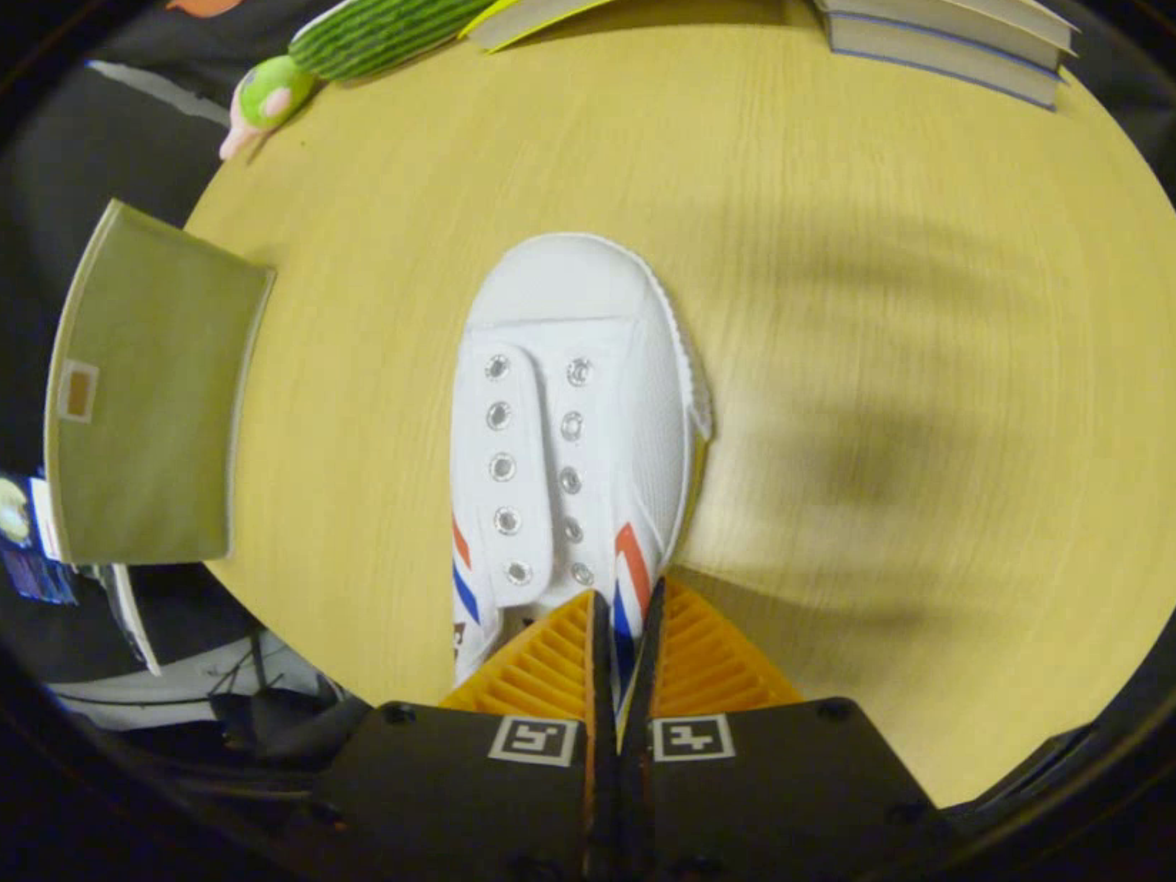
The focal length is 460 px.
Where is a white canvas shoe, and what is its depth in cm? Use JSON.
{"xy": [581, 400], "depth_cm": 14.7}
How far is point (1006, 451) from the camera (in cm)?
14.2
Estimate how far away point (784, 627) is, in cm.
15.3
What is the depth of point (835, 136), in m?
0.18
